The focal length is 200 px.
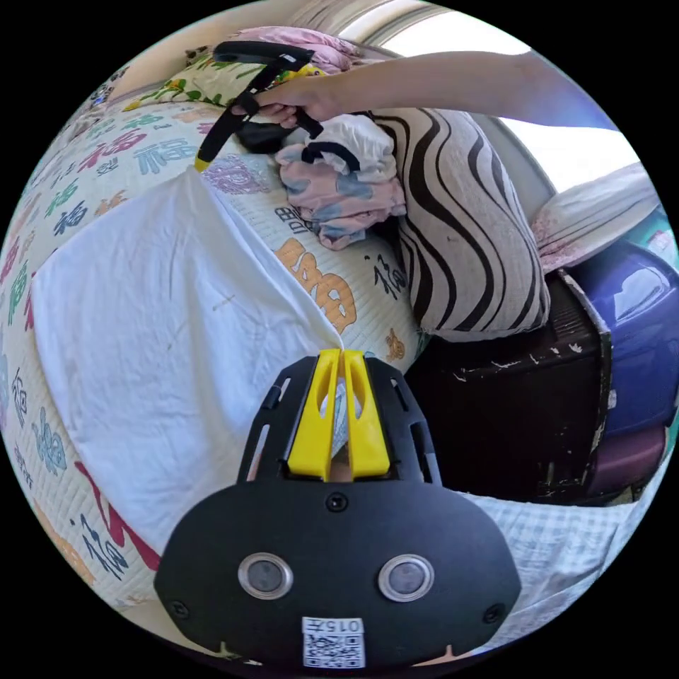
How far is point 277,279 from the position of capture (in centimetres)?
24.7

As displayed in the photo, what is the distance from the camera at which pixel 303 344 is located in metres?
0.240

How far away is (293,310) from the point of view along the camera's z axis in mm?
246

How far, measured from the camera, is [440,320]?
1.037 feet

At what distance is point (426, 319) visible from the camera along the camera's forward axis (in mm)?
335

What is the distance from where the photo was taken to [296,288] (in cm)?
25.2

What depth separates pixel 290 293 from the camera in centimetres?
24.9
